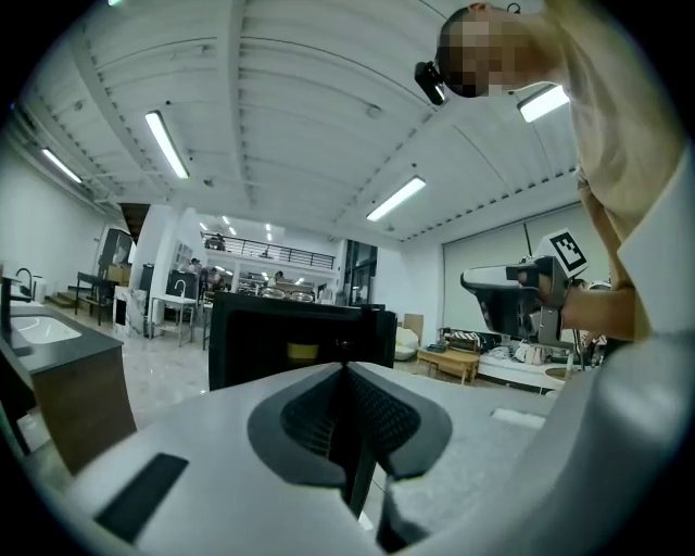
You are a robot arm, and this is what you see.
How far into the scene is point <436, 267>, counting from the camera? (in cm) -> Estimated at 336.1 centimeters.
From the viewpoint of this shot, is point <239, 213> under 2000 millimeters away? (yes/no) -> no
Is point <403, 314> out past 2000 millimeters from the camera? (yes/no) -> yes
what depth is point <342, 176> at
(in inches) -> Around 89.1 inches.
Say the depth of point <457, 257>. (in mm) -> About 3044 millimeters.
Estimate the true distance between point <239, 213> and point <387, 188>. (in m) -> approx 3.084 meters
